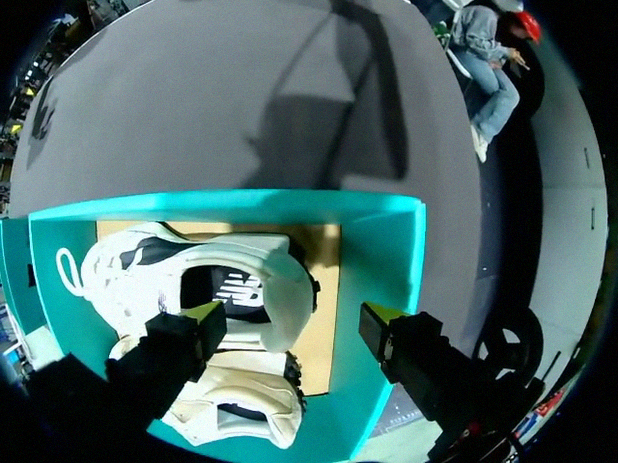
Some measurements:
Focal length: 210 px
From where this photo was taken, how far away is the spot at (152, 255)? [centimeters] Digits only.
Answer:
13.2
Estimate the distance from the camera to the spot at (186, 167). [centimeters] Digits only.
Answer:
20.9
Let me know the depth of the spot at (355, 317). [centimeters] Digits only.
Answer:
17.9
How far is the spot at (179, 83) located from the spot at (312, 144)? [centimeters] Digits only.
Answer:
21.9
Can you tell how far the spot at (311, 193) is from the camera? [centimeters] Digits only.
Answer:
8.9
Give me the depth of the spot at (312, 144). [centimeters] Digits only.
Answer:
22.4
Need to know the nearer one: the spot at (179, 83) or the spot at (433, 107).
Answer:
spot at (179, 83)
